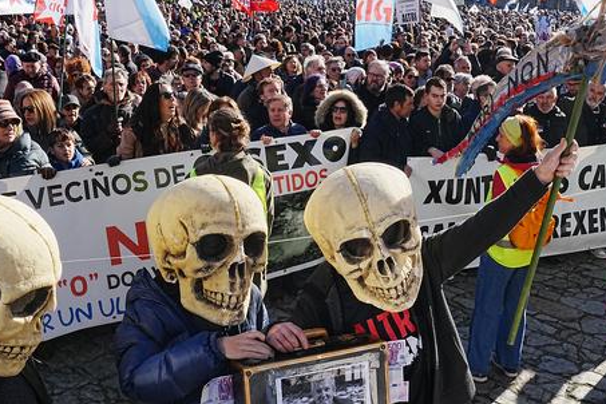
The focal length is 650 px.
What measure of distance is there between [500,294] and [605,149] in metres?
2.80

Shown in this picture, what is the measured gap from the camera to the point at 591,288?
6312 millimetres

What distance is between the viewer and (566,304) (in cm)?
597

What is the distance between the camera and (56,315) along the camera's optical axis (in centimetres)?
504

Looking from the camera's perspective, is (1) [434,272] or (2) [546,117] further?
(2) [546,117]

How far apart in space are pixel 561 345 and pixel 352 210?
380 cm

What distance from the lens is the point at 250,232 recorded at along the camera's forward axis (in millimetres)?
2137

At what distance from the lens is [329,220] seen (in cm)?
222

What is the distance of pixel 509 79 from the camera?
8.60ft

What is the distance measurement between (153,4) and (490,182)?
3916mm

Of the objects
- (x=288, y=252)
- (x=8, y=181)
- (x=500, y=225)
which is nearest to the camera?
(x=500, y=225)

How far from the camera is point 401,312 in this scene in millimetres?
2438

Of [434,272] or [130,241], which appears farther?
[130,241]

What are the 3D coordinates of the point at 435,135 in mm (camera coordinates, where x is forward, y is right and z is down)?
(6510, 1338, -668)

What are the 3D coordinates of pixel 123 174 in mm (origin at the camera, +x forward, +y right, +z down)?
(5238, -1425, -219)

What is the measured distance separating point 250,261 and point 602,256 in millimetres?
6001

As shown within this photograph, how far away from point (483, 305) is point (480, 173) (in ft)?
6.97

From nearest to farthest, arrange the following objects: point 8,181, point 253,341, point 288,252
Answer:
point 253,341 < point 8,181 < point 288,252

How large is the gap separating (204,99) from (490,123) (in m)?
3.79

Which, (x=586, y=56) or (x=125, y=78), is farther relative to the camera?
(x=125, y=78)

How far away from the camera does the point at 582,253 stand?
23.6ft

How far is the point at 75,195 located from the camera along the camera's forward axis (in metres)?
5.07

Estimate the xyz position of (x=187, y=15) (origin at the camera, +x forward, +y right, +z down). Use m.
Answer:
(24.40, -4.27, -6.96)
